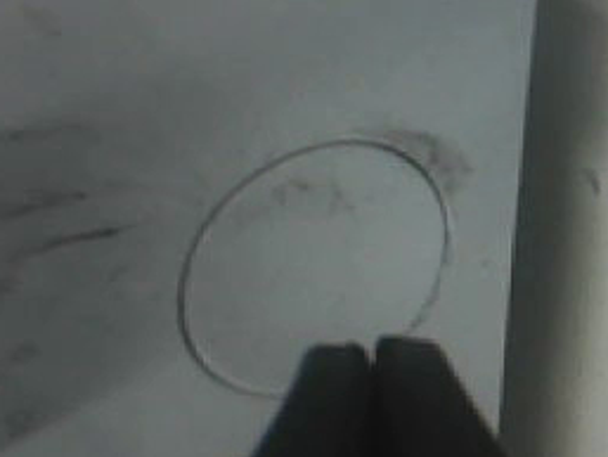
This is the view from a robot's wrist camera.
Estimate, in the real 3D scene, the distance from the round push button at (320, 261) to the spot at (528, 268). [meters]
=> The 3D distance between the round push button at (320, 261) and the spot at (528, 268) comes to 0.057 meters.
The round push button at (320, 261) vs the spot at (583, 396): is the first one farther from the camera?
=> nope
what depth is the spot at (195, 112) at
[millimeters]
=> The camera is separated from the spot at (195, 112) by 127 millimeters.
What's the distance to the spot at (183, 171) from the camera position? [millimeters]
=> The depth of the spot at (183, 171) is 130 millimeters.
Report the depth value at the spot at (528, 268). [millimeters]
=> The camera is separated from the spot at (528, 268) by 190 millimeters.
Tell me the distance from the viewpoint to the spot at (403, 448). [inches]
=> Relative to the camera, the spot at (403, 448) sits at a depth of 3.8 inches.
